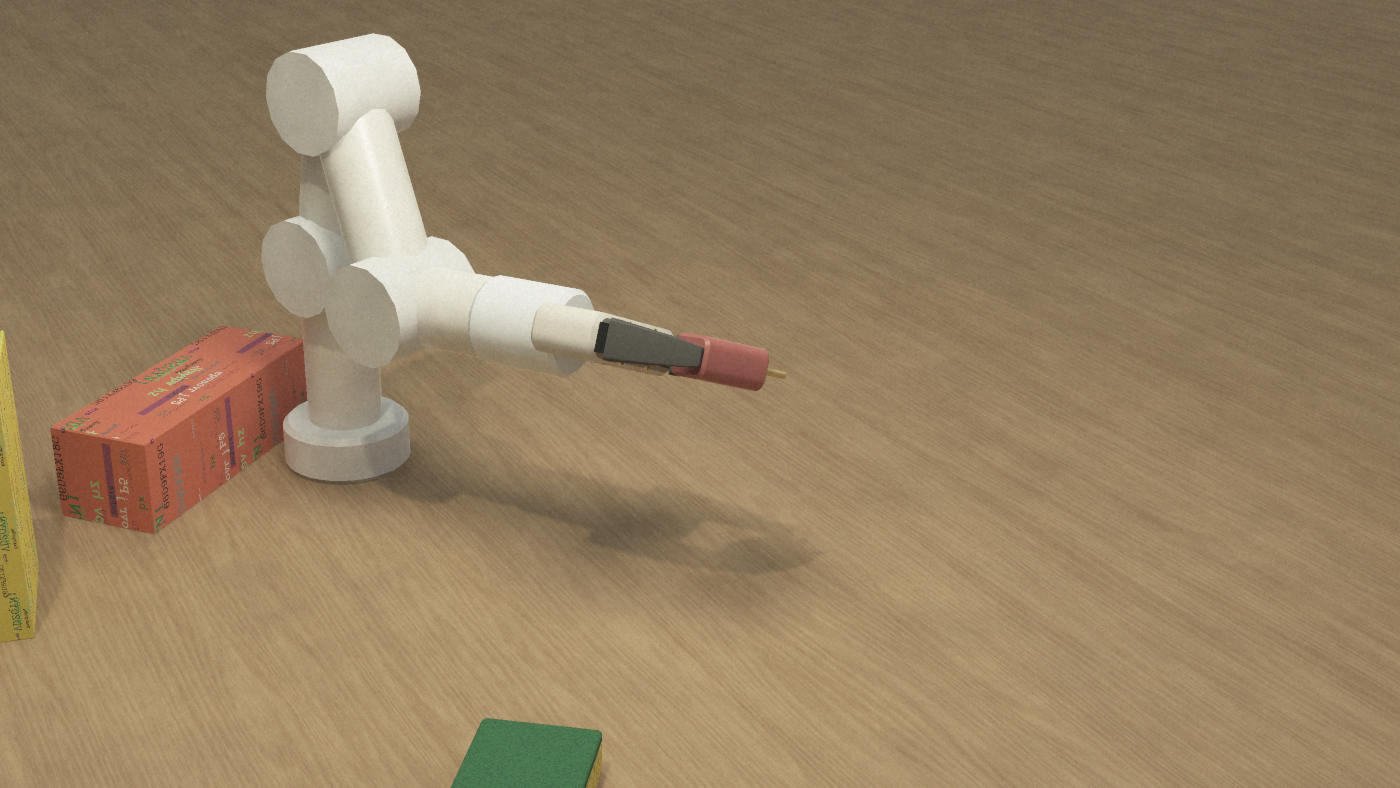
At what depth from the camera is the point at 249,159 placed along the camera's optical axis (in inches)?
77.76

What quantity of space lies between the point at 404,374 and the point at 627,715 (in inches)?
20.63

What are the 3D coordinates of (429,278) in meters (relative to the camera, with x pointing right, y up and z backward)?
(-0.173, 0.074, -1.094)

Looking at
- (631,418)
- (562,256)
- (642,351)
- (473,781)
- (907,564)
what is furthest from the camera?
(562,256)

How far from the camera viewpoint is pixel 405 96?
3.748 feet

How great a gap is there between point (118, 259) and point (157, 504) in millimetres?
579

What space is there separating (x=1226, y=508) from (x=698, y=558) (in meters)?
0.388

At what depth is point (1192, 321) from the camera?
61.71 inches

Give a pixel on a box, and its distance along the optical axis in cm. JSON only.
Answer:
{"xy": [178, 429], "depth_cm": 115.6}

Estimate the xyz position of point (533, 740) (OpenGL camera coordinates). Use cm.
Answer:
(-8.8, -18.3, -90.1)

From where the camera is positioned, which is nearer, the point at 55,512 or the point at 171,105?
the point at 55,512

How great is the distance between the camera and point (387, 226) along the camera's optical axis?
1105mm

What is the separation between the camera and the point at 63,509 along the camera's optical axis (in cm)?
116.8

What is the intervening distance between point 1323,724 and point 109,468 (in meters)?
0.780

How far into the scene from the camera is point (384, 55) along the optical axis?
3.721ft

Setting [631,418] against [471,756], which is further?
[631,418]

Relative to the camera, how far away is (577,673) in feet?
3.305

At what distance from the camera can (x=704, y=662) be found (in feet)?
3.352
